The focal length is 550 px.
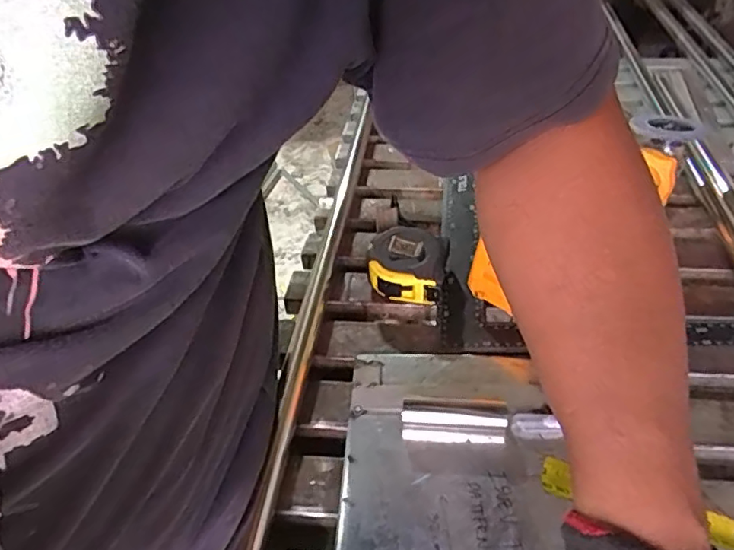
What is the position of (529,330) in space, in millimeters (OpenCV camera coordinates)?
(83, 28, 276)

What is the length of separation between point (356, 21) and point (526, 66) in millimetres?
93

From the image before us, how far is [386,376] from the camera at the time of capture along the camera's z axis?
0.510 m

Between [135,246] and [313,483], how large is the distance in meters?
0.274

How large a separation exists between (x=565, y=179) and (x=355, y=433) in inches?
11.44

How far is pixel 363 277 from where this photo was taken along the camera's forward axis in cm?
63.0

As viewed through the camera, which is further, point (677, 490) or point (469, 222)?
point (469, 222)

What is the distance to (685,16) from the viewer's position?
1208 mm

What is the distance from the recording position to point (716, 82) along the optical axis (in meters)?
0.920

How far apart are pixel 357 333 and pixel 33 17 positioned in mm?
433

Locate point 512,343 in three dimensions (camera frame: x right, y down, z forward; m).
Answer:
(0.141, 0.066, 0.525)

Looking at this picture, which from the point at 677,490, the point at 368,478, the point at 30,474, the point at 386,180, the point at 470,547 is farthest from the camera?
the point at 386,180

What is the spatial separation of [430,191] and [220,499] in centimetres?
50.3

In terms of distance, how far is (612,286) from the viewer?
24.7 cm

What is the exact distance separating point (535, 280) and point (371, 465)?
24.5cm

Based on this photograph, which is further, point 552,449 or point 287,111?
point 552,449

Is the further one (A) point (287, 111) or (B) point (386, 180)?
(B) point (386, 180)

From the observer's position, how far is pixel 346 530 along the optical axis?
413mm

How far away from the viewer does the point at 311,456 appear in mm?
460

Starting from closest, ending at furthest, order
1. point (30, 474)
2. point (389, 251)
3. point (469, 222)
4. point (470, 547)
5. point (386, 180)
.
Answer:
point (30, 474)
point (470, 547)
point (389, 251)
point (469, 222)
point (386, 180)

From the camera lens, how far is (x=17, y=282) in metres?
0.226

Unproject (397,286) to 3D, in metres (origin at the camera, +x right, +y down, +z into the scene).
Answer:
(0.033, 0.012, 0.572)

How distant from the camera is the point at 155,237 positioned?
9.78 inches
